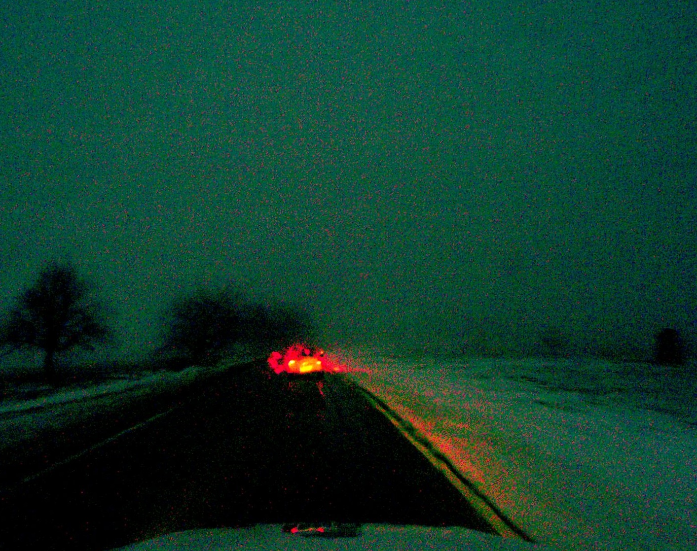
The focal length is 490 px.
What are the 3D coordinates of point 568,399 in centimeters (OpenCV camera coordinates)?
(631, 356, 1427)

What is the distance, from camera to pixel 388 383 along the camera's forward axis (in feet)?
58.4

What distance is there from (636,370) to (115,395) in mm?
25277

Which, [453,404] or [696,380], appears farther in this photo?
[696,380]

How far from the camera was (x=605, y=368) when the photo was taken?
2794cm

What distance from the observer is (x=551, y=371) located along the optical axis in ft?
86.6

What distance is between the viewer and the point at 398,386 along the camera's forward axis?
1662 cm

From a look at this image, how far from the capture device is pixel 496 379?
21.7 m

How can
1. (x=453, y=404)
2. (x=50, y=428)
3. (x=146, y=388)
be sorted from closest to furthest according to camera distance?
(x=50, y=428), (x=453, y=404), (x=146, y=388)

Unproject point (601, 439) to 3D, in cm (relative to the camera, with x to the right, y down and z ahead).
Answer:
(413, 268, 809)

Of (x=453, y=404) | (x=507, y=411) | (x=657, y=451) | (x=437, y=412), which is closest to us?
(x=657, y=451)

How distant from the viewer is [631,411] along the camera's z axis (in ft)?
38.6

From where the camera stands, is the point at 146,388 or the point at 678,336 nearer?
the point at 146,388

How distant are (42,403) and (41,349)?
12.6 m

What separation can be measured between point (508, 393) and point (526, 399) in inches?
54.5

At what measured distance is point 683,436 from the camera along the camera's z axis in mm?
8633

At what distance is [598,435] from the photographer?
8.42 meters

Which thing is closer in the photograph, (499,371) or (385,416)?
(385,416)

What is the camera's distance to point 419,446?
6.78m

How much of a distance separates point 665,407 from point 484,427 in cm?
647

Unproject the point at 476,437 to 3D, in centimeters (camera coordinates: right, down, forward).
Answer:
(194, 244, 738)

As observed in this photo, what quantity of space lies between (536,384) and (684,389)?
14.8ft

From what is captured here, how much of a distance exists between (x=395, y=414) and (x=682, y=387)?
12837 millimetres
